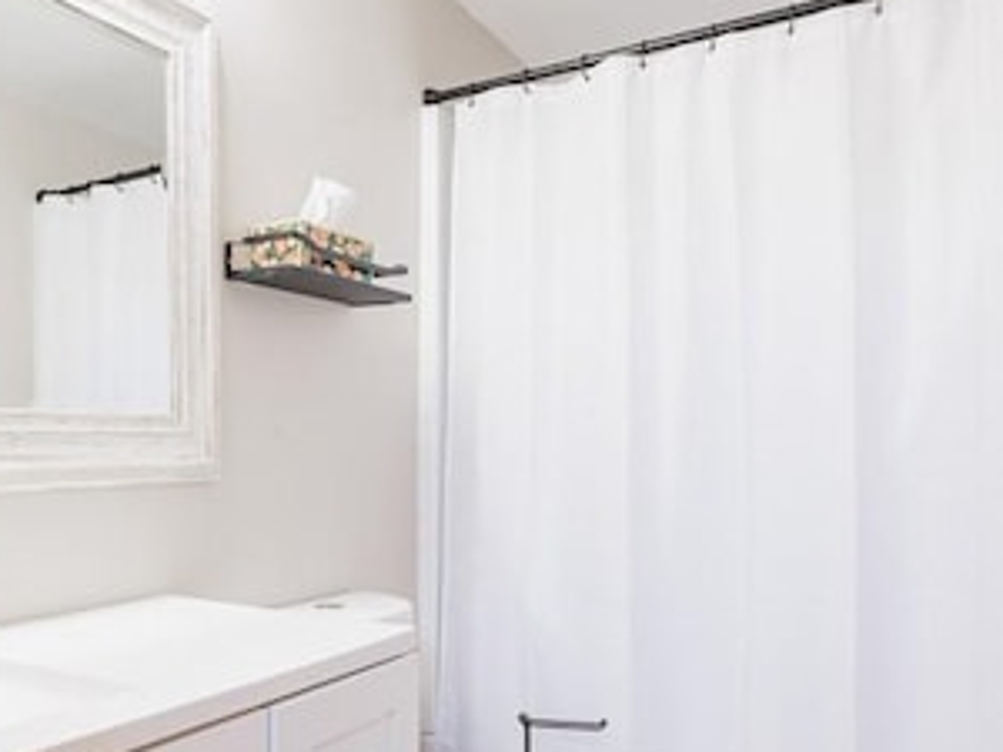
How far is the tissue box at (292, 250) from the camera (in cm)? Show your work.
Endpoints: (225, 249), (374, 252)
True size: about 27.0 cm
Size in the image = sqrt((374 - 225)^2 + (252 - 249)^2) = 149 px
Focal length: about 920 px
Depth = focal length * true size / size in the image = 920 * 27.0 / 149 = 166.7 cm
